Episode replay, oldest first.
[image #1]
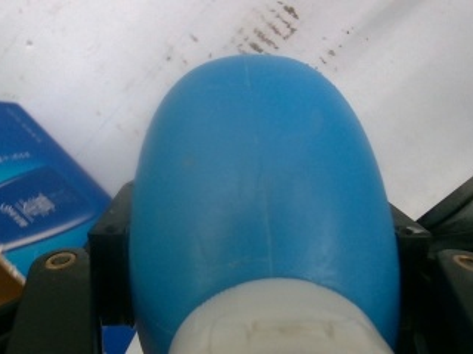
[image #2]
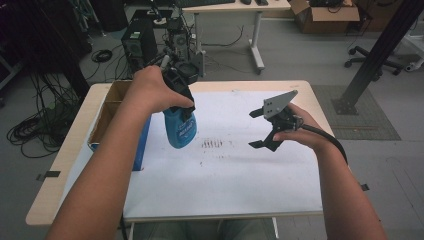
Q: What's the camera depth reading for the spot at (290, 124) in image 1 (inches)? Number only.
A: 2.8
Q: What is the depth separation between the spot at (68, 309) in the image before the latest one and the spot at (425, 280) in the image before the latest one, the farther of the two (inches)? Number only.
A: 0.8
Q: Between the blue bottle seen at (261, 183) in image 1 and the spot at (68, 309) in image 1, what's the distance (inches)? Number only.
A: 1.7
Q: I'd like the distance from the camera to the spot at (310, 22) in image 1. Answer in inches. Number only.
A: 12.1
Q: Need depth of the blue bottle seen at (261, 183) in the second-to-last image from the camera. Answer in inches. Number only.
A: 2.6
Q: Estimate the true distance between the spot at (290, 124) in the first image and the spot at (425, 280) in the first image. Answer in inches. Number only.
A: 1.8
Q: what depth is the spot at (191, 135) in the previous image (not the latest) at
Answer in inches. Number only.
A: 2.8
